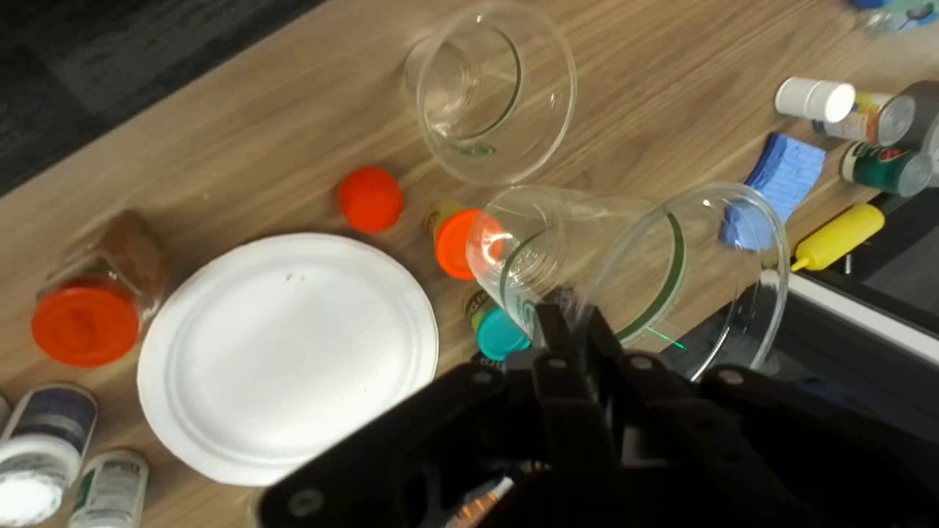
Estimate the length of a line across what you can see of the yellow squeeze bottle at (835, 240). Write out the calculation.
Actual span ~ 3.9 cm
Opposite edges: (825, 224), (845, 254)
Span in the image = sqrt((845 - 825)**2 + (254 - 224)**2) = 36 px
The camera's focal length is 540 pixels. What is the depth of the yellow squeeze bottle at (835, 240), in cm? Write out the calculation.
Depth = focal length * actual span / span in the image = 540 * 3.9 / 36 = 58.5 cm
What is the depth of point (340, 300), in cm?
42.1
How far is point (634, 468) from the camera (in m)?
0.10
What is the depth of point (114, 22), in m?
1.16
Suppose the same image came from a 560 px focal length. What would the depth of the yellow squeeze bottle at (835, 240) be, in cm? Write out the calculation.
Depth = focal length * actual span / span in the image = 560 * 3.9 / 36 = 60.7 cm
